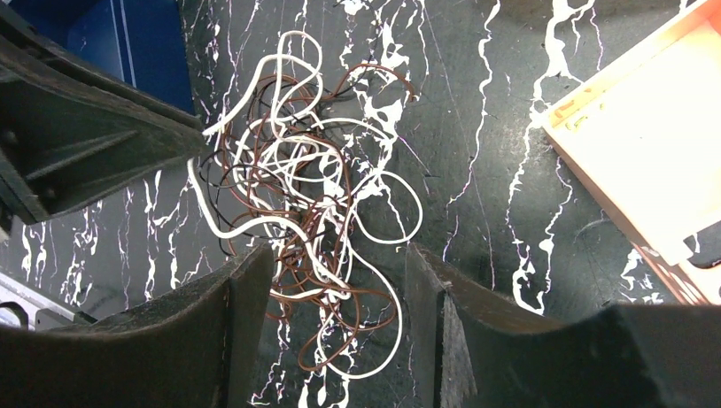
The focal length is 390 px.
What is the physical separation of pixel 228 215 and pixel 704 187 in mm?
307

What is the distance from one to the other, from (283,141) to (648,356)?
27.8 centimetres

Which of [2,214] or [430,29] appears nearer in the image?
[2,214]

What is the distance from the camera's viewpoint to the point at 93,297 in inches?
16.65

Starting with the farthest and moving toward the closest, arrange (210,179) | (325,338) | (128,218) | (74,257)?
(74,257)
(128,218)
(210,179)
(325,338)

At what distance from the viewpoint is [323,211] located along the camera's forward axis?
0.908 ft

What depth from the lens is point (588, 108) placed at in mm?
197

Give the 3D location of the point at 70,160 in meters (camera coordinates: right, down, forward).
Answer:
(-0.128, -0.019, 0.167)

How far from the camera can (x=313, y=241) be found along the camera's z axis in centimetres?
28.1

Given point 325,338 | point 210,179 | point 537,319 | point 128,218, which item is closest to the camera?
point 537,319

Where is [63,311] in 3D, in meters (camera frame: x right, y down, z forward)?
(-0.358, 0.130, 0.453)

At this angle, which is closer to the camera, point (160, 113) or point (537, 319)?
point (537, 319)

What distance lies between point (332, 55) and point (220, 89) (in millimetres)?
112

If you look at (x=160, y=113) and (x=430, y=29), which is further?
(x=430, y=29)

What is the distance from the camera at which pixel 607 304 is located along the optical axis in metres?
0.197

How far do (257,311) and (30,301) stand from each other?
55.4cm

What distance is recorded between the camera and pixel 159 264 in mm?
366

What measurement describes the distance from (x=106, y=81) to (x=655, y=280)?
279mm

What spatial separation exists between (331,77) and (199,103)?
0.450 ft

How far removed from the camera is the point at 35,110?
15.2 centimetres

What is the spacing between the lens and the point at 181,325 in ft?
0.233

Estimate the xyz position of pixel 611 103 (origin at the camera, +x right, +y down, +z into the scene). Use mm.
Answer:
(126, -51, 193)

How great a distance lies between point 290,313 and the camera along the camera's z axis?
293 mm
